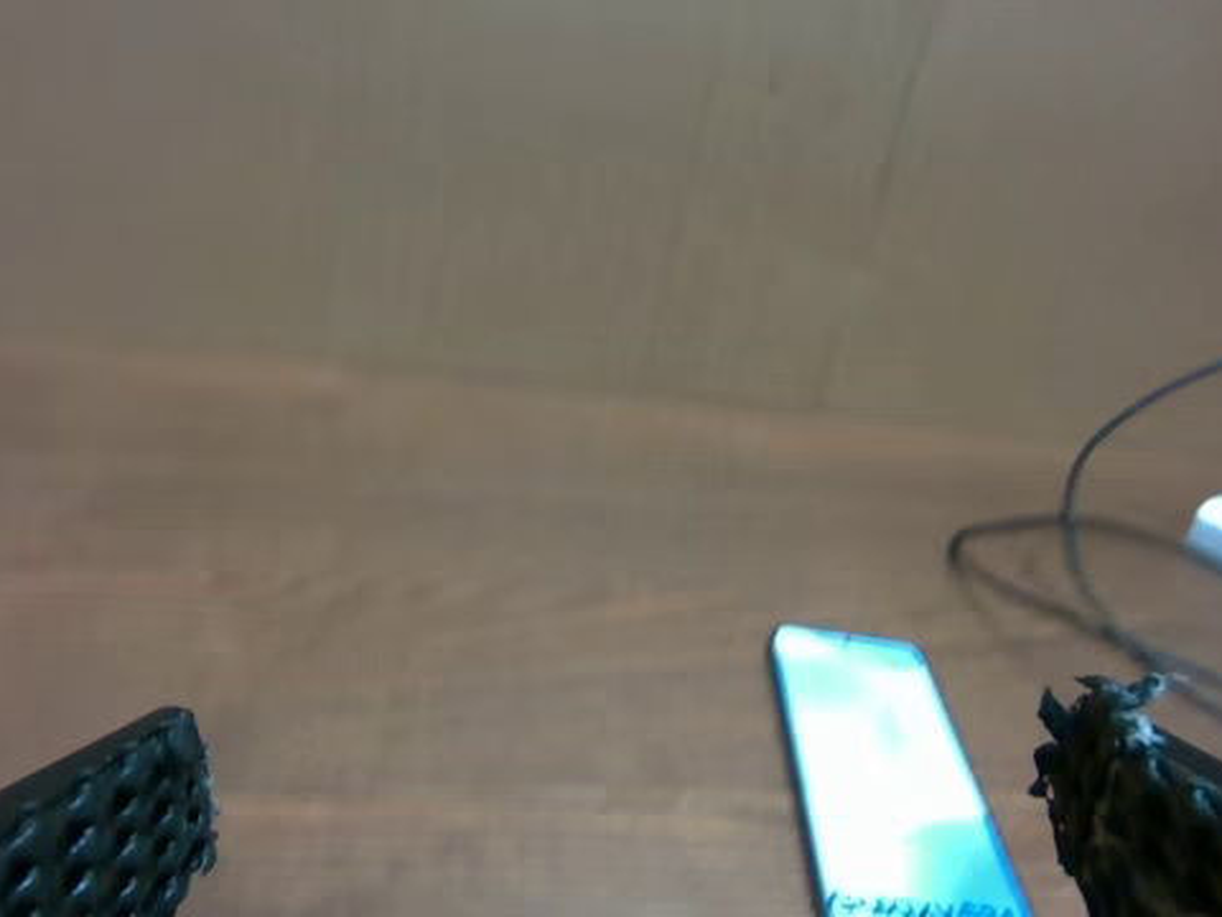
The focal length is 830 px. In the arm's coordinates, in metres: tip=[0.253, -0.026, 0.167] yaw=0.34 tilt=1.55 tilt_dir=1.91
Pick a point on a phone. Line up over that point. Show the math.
Phone: at (907, 854)
Going straight down, the gripper lands: below the image
Gap right in the image ≈ 0.142 m
Gap up in the image ≈ 0.131 m
Image right, in the arm's axes = (cos(yaw), sin(yaw)) = (cos(0.34), sin(0.34)) = (0.943, 0.333)
Image up, in the arm's axes = (-sin(yaw), cos(yaw)) = (-0.333, 0.943)
Move = gap right × image right + gap up × image up = 0.142 × (0.943, 0.333) + 0.131 × (-0.333, 0.943) = (0.090, 0.171) m
Goal = tip + move = (0.253, -0.026) + (0.090, 0.171) = (0.343, 0.145) m
Length of the move = √(0.090² + 0.171²) = 0.193 m
Already lined up (within 0.02 m)? 0.193 ≥ 0.02, so no
